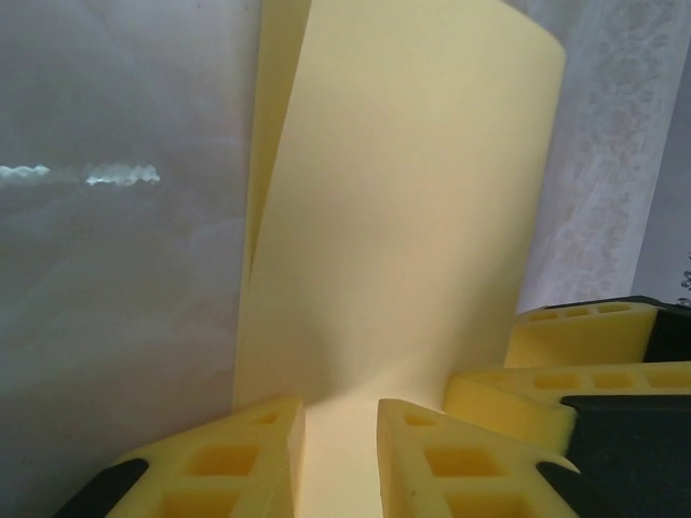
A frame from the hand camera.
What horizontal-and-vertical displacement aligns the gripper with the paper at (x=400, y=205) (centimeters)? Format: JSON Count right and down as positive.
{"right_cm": 1, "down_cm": -4}

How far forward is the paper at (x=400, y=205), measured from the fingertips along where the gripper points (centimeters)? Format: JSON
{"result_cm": 3}

